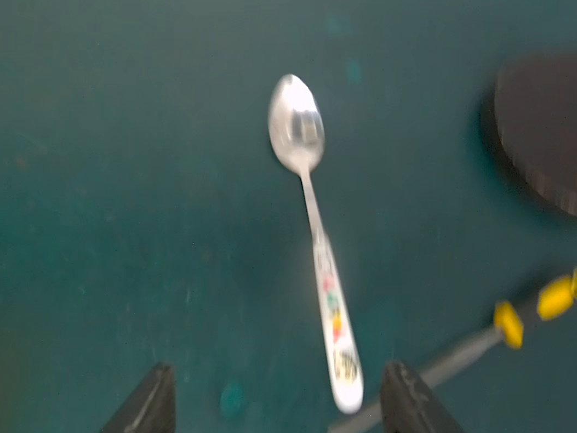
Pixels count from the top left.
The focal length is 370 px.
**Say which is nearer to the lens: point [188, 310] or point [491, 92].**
point [188, 310]

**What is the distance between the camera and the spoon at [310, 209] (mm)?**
246

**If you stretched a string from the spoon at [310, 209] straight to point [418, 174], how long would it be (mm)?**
88

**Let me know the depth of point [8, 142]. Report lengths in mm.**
236

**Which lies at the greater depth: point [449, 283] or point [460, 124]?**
point [460, 124]

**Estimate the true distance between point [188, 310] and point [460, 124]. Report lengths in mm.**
239

